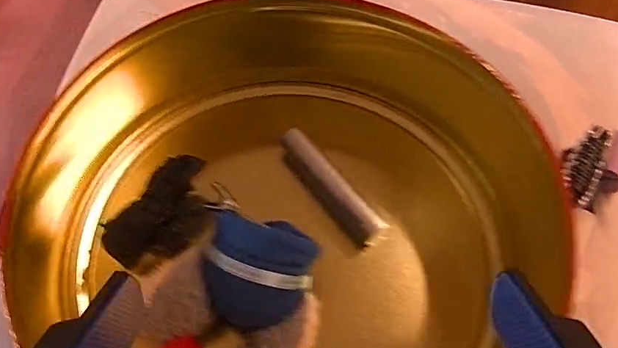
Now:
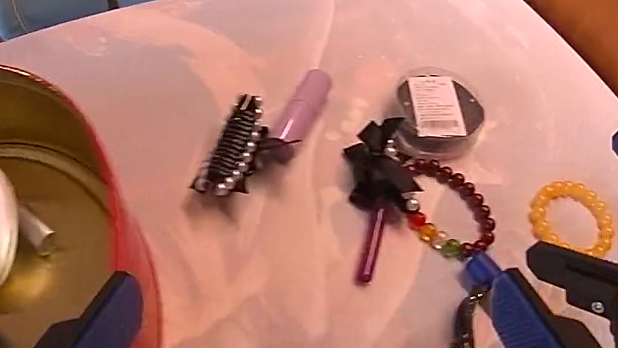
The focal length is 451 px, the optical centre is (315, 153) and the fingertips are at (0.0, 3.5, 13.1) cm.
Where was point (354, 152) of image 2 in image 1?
out of view
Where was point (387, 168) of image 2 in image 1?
out of view
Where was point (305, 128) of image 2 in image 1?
out of view
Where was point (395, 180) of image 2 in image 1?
out of view
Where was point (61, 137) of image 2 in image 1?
[428, 104]
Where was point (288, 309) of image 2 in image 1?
[599, 321]
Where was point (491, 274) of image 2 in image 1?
out of view
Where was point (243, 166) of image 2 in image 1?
[592, 188]
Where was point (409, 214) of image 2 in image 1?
out of view
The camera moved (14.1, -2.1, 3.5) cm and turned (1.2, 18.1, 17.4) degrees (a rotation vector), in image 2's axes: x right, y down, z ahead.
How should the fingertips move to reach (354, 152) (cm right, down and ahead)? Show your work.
Same point in image 1: out of view, so can't triangulate
Depth by eye ≈ 30.8 cm
Right of the camera = (x − centre x) × depth / focal length = (354 − 315) × 30.8 / 451 = 2.7 cm
Down from the camera = (y − centre y) × depth / focal length = (152 − 153) × 30.8 / 451 = -0.1 cm
Offset = (right, down, depth) − fingertips = (2.7, -0.1, 30.8) − (0.0, 3.5, 13.1) = (2.7, -3.6, 17.7) cm
If I closed now, would that point be between the fingertips? no
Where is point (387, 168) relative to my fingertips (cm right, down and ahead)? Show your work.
Same point in image 1: out of view, so can't triangulate
Depth by eye ≈ 28.1 cm
Right of the camera = (x − centre x) × depth / focal length = (387 − 315) × 28.1 / 451 = 4.5 cm
Down from the camera = (y − centre y) × depth / focal length = (168 − 153) × 28.1 / 451 = 0.9 cm
Offset = (right, down, depth) − fingertips = (4.5, 0.9, 28.1) − (0.0, 3.5, 13.1) = (4.5, -2.6, 15.0) cm
If I closed now, would that point be between the fingertips? no
